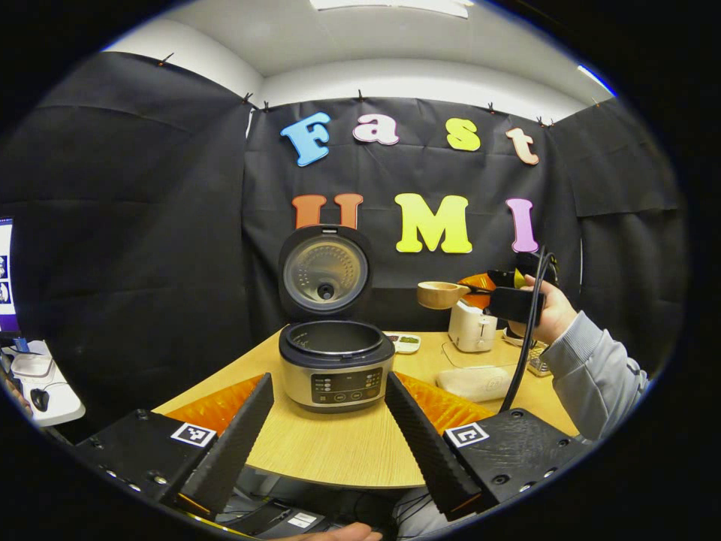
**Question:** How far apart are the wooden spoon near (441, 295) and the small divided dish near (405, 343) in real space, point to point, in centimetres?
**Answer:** 41.1

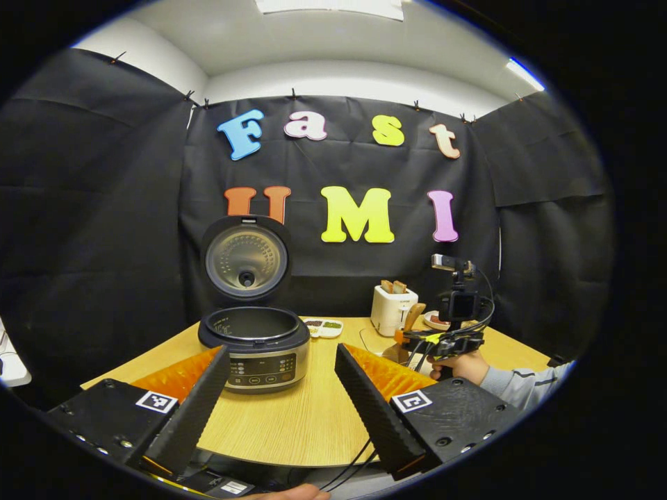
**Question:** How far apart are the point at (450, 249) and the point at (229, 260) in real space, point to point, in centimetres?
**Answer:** 94.5

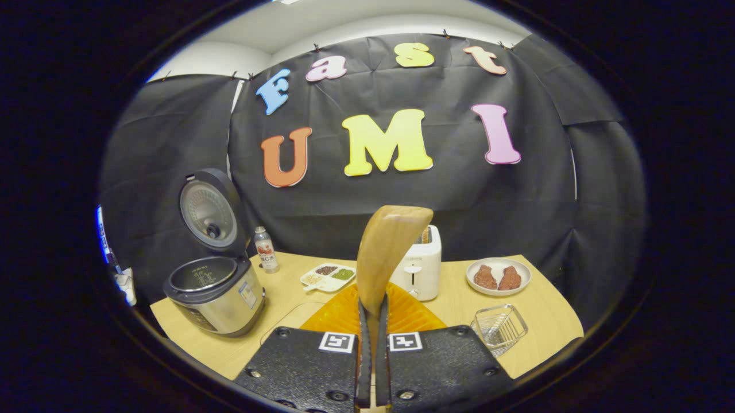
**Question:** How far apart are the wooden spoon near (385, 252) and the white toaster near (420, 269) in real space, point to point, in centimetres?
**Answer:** 31.3

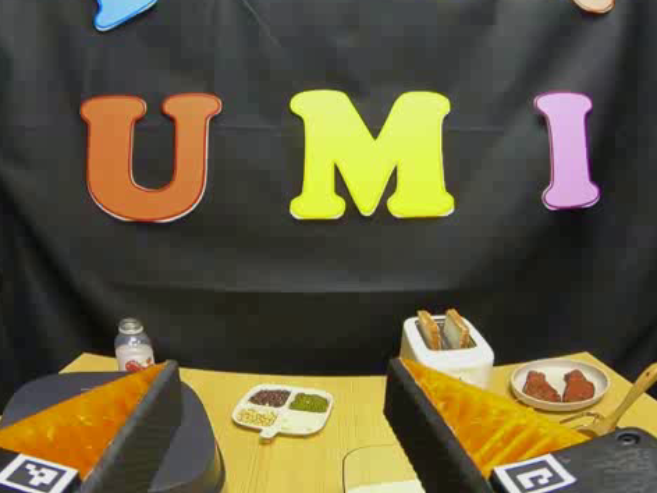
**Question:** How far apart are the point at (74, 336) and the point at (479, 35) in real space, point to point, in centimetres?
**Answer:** 117.6

